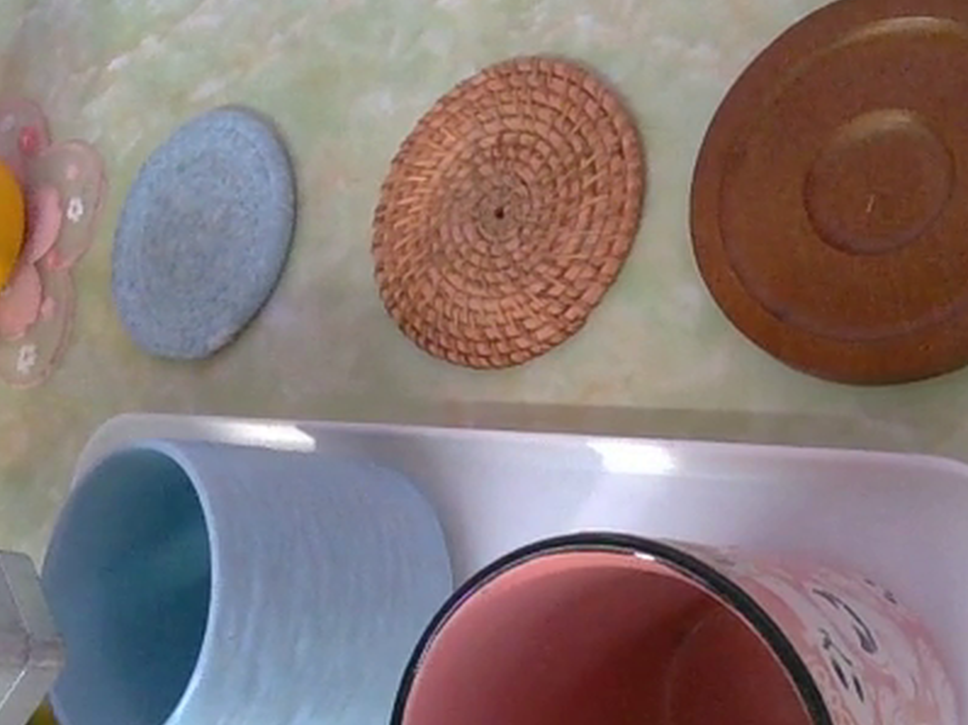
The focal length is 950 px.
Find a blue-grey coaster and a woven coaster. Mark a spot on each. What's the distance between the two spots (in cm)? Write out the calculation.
Blue-grey coaster: pixel (203, 239), depth ≈ 39.2 cm
Woven coaster: pixel (511, 203), depth ≈ 31.9 cm
Difference across the image ≈ 13.4 cm
Depth difference = 39.2 - 31.9 = 7.3 cm
Straight-line distance = sqrt(difference across the image^2 + depth difference^2) = sqrt(13.4^2 + 7.3^2) = 15.3 cm
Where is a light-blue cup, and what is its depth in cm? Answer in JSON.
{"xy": [246, 597], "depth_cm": 24.2}
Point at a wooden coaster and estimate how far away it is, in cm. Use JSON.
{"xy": [901, 173], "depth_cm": 25.6}
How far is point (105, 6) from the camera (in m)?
0.46
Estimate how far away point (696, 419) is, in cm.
28.4
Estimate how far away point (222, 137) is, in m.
0.39
